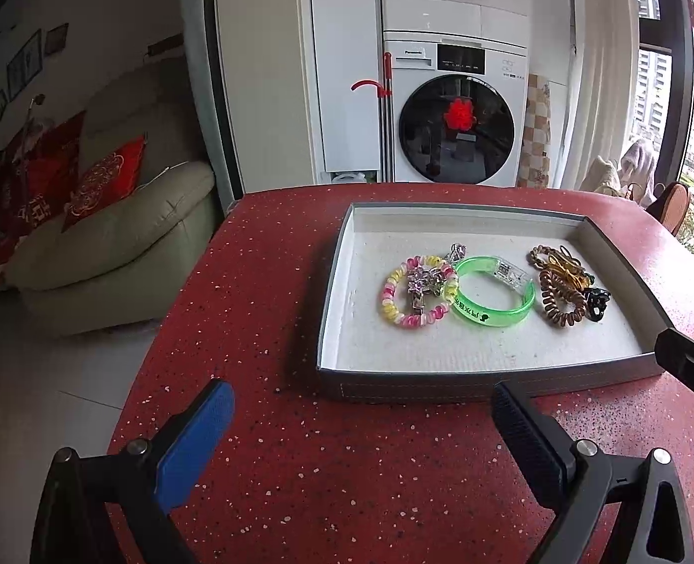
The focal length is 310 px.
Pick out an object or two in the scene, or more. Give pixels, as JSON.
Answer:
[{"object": "green bangle", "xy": [494, 296]}]

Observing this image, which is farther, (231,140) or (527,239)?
(231,140)

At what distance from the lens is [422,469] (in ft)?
0.472

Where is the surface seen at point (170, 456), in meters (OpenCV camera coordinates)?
(-0.047, 0.045, 0.062)

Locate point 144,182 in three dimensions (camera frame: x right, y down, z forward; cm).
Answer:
(-85.2, -42.2, 104.2)

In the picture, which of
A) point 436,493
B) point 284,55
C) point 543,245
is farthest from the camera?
point 284,55

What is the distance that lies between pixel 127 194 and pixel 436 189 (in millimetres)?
1090

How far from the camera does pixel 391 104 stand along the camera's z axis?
0.898 m

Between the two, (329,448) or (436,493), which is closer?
(436,493)

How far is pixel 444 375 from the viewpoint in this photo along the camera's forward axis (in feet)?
0.498

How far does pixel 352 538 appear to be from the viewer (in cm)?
11.7

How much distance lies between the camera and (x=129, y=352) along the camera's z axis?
0.911 meters

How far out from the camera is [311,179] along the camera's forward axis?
97.8 cm

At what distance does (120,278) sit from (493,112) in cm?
147.2

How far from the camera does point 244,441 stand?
0.166m

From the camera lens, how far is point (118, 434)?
16.3cm

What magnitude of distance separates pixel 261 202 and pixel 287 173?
57.9 centimetres

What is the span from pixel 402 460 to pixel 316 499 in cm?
5.3
